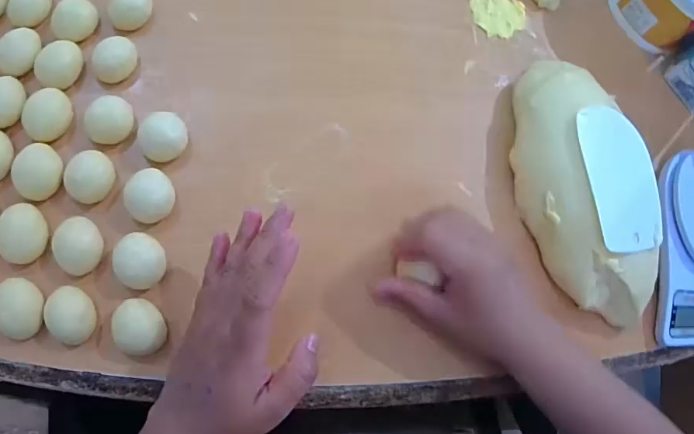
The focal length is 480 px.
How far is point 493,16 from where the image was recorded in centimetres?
42.5

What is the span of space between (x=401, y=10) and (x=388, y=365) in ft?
1.005

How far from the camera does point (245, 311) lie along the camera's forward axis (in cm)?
24.6

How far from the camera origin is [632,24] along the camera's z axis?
0.451m

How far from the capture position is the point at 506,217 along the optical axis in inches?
14.75

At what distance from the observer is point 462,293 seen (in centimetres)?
30.3

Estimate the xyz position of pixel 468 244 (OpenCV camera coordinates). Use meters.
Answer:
(0.077, 0.018, 0.298)

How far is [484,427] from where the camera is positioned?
410 mm

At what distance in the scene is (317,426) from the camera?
0.388 m

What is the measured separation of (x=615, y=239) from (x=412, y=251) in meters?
0.165

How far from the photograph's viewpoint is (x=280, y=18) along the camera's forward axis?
0.386 meters

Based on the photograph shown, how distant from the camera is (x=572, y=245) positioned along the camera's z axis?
1.117 ft

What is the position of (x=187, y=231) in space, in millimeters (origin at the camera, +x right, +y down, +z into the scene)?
(-115, 11, 332)

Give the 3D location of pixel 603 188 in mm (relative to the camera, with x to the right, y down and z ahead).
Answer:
(200, -21, 334)
